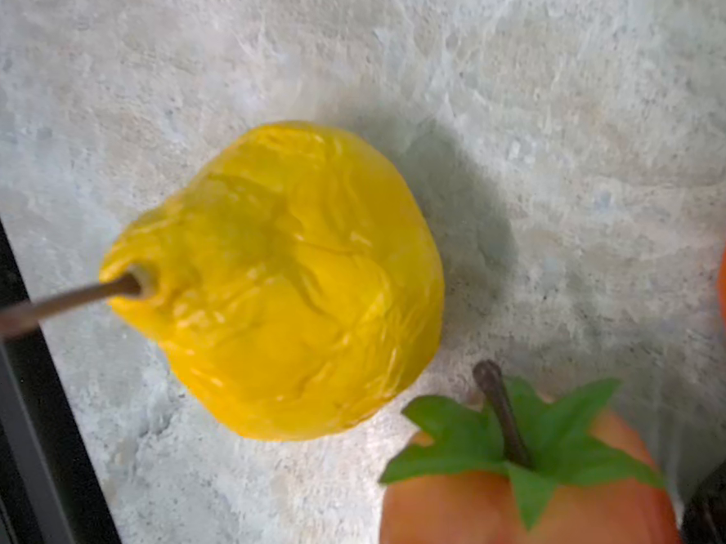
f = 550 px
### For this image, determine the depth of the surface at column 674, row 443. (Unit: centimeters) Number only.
12

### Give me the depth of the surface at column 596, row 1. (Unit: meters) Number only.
0.11

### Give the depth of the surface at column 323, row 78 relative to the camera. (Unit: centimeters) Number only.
14

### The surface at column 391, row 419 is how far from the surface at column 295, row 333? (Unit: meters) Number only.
0.06

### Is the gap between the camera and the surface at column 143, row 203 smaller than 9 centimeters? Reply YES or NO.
NO

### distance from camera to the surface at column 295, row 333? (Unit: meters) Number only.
0.09

